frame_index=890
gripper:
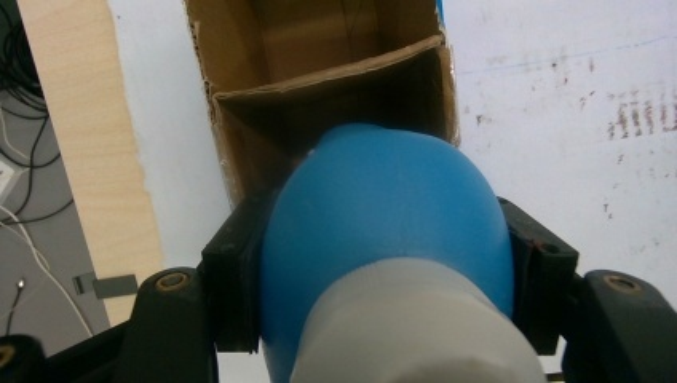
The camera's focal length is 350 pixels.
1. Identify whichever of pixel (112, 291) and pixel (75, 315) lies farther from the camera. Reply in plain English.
Comparing pixel (75, 315) and pixel (112, 291), the more distant object is pixel (75, 315).
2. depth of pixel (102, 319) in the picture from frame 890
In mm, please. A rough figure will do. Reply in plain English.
The camera is separated from pixel (102, 319) in the picture from frame 890 by 1106 mm.
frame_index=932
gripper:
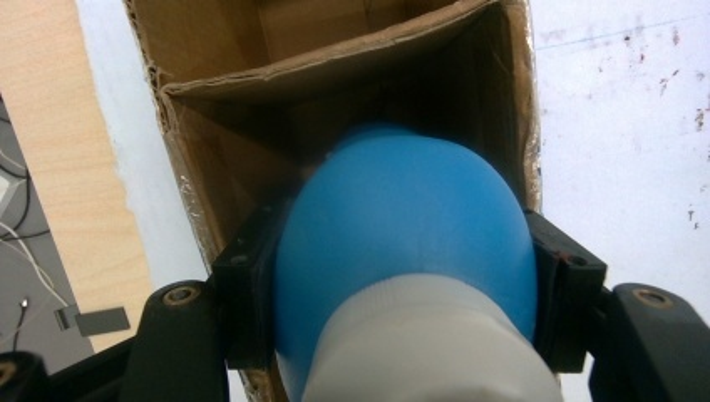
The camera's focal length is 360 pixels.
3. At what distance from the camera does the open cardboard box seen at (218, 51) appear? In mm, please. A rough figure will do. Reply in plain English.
The estimated depth of the open cardboard box seen at (218, 51) from the camera is 154 mm.
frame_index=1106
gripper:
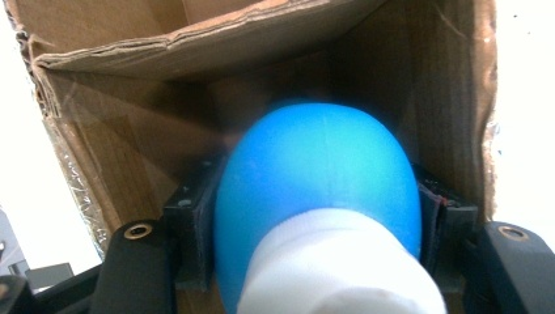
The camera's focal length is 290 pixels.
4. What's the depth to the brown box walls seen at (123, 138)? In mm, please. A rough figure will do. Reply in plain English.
The range from the camera to the brown box walls seen at (123, 138) is 88 mm.
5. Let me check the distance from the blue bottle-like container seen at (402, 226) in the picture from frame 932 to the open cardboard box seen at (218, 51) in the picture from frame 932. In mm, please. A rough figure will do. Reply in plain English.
The vector from the blue bottle-like container seen at (402, 226) in the picture from frame 932 to the open cardboard box seen at (218, 51) in the picture from frame 932 has a length of 128 mm.
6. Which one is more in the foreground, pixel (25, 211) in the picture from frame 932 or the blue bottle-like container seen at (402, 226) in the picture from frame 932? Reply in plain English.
For pixel (25, 211) in the picture from frame 932 versus the blue bottle-like container seen at (402, 226) in the picture from frame 932, closer to the camera is the blue bottle-like container seen at (402, 226) in the picture from frame 932.
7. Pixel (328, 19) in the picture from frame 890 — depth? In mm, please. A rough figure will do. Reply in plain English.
Looking through the camera, pixel (328, 19) in the picture from frame 890 is about 290 mm away.
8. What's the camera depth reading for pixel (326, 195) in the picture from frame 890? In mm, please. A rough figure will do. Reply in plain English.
The distance between the lens and pixel (326, 195) in the picture from frame 890 is 76 mm.
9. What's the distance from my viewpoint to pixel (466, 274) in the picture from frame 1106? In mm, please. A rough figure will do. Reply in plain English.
The estimated depth of pixel (466, 274) in the picture from frame 1106 from the camera is 69 mm.
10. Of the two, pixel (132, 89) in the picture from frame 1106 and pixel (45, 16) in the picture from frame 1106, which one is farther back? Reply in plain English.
Of pixel (132, 89) in the picture from frame 1106 and pixel (45, 16) in the picture from frame 1106, the more distant from the viewpoint is pixel (132, 89) in the picture from frame 1106.
